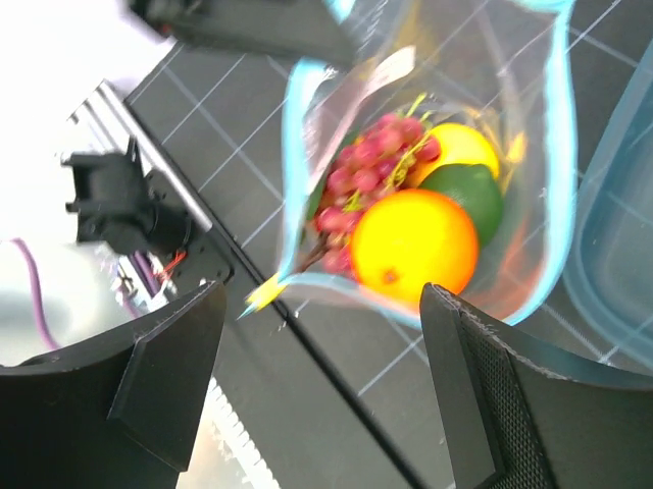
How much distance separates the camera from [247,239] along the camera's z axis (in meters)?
0.465

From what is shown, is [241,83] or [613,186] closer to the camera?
[613,186]

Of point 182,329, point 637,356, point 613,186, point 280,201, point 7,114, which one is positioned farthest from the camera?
point 7,114

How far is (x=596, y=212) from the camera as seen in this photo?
345 mm

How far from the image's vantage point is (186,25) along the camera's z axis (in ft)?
0.533

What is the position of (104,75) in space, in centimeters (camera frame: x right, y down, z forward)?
(-34.9, -26.3, 61.8)

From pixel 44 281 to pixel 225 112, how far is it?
1.193 ft

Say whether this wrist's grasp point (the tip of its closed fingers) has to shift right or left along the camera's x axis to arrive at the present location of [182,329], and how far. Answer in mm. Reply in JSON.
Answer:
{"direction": "left", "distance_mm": 36}

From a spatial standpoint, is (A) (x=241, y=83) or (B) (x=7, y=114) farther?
(B) (x=7, y=114)

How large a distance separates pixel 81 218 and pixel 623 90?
0.502 metres

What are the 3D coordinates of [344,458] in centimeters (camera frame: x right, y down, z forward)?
(1.5, 20.2, 37.2)

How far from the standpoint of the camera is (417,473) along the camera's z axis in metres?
0.352

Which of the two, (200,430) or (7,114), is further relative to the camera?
(7,114)

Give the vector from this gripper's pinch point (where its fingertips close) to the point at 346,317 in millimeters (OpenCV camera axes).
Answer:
(21, 56, 255)

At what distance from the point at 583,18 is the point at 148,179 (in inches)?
20.70

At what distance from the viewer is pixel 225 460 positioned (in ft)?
1.359

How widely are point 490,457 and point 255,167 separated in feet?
1.438

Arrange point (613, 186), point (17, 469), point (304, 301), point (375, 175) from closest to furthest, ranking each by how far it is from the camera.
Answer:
point (17, 469) < point (375, 175) < point (613, 186) < point (304, 301)

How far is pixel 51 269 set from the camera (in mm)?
573

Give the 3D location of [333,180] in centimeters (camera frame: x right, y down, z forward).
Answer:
(0.4, -4.4, 27.6)

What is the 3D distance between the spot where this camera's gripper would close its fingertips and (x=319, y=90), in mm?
107

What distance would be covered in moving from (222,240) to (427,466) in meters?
0.315

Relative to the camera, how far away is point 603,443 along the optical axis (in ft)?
0.182

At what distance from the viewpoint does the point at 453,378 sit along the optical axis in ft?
0.361

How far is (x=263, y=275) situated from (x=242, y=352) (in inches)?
3.42

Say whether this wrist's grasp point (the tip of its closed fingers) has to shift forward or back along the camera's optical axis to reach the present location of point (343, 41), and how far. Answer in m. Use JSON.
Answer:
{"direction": "forward", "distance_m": 0.033}

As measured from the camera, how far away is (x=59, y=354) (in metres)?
0.077
